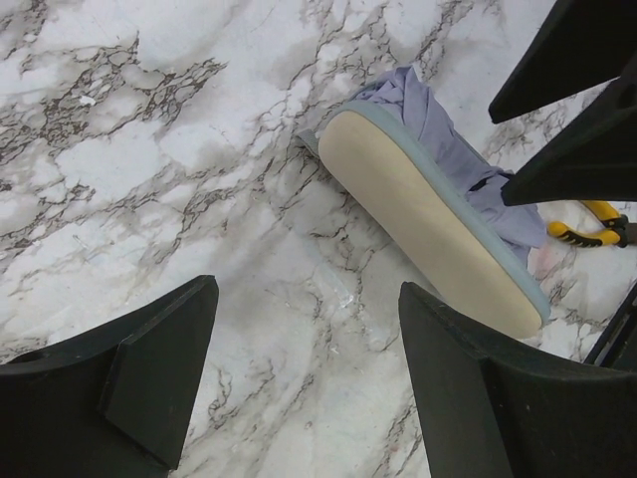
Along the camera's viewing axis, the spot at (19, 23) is 9.1 inches out.
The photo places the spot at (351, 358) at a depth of 10.8 inches.
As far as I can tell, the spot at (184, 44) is 10.4 inches from the camera.
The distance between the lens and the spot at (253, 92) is 10.9 inches.
